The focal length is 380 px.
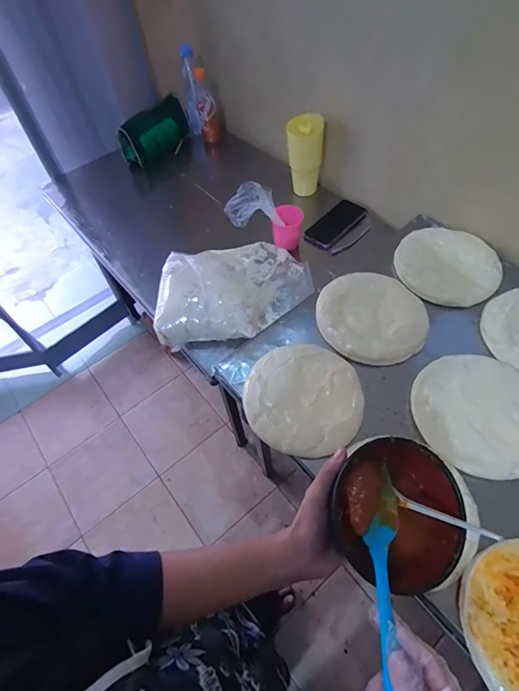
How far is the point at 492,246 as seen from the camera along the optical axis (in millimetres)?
804

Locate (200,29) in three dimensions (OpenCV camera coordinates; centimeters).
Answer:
(-18.1, -97.2, 115.6)

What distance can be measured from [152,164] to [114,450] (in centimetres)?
103.3

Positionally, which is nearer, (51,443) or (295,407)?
(295,407)

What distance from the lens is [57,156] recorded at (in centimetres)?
122.1

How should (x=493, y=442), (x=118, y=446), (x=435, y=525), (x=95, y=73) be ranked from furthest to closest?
(x=118, y=446) → (x=95, y=73) → (x=493, y=442) → (x=435, y=525)

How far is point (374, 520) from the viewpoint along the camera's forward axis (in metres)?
0.362

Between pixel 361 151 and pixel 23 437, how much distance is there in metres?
1.575

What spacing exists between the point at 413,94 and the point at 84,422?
1.520 metres

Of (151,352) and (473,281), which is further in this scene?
(151,352)

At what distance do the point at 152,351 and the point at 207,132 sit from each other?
898mm

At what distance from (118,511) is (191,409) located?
0.440m

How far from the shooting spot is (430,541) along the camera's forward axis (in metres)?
0.406

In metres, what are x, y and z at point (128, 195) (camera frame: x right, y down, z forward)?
(-0.431, -0.495, 1.241)

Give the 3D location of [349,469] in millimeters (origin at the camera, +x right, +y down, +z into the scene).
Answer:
(93, 127, 385)

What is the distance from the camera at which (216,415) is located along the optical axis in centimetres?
147.6

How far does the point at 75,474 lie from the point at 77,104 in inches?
50.00

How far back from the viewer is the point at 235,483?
1.340m

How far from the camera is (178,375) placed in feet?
5.234

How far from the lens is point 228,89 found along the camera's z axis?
1.216 meters

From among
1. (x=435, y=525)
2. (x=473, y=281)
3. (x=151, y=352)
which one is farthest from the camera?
(x=151, y=352)

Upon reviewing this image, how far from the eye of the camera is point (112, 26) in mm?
1125

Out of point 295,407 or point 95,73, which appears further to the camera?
point 95,73
